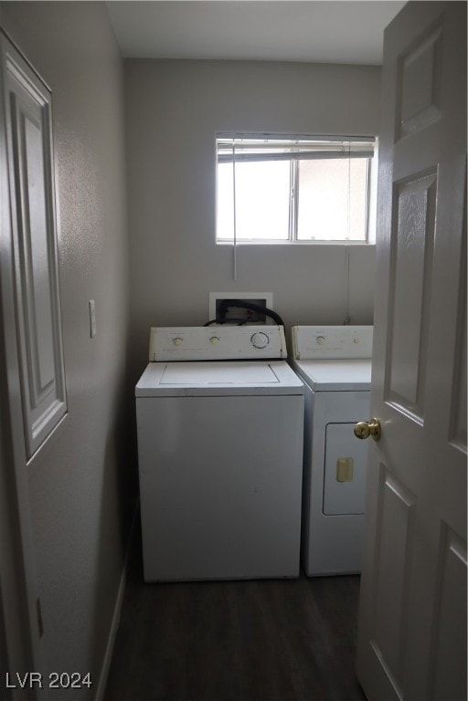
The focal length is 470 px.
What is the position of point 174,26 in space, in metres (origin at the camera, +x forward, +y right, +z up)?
(2.01, -0.26, 1.39)

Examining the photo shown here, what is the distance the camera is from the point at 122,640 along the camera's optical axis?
176 cm

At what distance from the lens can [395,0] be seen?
180 cm

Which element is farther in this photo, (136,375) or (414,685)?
(136,375)

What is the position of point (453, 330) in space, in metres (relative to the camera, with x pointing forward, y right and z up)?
(0.93, 0.44, 0.04)

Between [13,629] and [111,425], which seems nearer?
[13,629]

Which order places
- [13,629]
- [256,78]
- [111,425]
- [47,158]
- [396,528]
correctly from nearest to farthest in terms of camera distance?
[13,629]
[47,158]
[396,528]
[111,425]
[256,78]

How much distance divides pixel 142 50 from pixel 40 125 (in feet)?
5.21

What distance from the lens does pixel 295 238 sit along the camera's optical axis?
2.66 m

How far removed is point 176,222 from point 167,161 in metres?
0.31

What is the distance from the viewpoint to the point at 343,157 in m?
2.59

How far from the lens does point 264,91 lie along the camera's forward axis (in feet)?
7.91

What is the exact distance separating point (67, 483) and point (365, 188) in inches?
89.6

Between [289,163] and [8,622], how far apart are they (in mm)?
2481

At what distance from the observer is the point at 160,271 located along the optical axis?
254cm

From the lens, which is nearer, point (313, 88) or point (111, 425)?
point (111, 425)

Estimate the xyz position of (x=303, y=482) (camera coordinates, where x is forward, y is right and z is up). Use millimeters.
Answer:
(2131, 319, -602)

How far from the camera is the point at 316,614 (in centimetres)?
189

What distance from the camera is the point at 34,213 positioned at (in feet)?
3.03

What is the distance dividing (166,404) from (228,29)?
1.64 metres

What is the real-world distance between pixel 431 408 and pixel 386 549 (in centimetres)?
51

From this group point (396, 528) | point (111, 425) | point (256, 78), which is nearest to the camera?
point (396, 528)

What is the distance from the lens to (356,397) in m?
1.99
